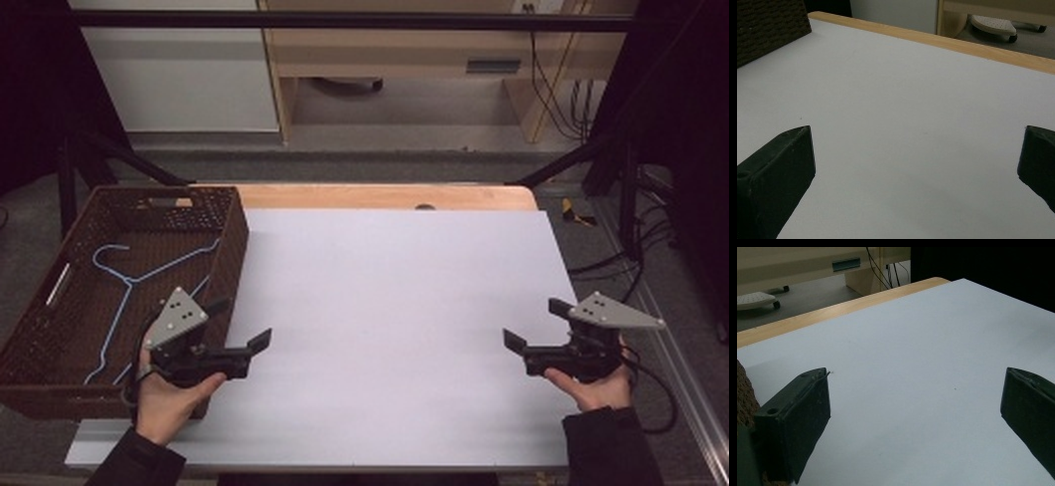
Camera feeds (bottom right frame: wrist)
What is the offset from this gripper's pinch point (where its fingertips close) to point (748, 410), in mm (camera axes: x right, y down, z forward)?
(-143, 33, 81)

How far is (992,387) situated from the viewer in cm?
32.1

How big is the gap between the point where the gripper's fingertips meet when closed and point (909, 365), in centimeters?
23.8

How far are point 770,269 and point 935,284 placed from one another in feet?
3.37

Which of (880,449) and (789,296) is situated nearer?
(880,449)

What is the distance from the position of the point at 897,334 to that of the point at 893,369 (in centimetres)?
10.2

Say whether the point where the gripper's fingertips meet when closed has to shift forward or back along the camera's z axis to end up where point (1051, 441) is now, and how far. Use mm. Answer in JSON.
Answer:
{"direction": "back", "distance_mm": 41}

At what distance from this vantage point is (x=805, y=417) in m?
0.08

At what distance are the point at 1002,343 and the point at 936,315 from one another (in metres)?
0.15

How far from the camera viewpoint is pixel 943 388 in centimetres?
31.4

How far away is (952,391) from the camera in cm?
31.0

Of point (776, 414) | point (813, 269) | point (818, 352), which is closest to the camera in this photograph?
point (776, 414)

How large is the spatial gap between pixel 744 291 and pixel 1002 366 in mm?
1368

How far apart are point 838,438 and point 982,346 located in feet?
0.96

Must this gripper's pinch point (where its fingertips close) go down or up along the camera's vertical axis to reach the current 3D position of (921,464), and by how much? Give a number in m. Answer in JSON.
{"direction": "down", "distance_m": 0.097}

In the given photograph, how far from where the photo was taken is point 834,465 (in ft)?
0.74

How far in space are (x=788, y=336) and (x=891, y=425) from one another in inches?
10.73

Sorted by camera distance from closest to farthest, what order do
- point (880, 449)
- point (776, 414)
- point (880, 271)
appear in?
1. point (776, 414)
2. point (880, 449)
3. point (880, 271)

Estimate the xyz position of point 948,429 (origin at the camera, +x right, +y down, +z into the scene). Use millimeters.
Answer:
(63, 77, 263)

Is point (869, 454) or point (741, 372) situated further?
point (741, 372)

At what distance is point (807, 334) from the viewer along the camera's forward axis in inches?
16.08

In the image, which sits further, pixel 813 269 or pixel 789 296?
pixel 789 296

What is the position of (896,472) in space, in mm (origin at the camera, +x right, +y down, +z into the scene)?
(0, 110, 223)

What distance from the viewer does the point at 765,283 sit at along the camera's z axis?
1211 mm

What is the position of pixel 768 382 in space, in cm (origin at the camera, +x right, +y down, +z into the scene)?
(-18.6, 2.4, 31.1)

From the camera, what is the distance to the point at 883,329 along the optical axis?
1.407 feet

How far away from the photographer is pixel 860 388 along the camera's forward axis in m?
0.31
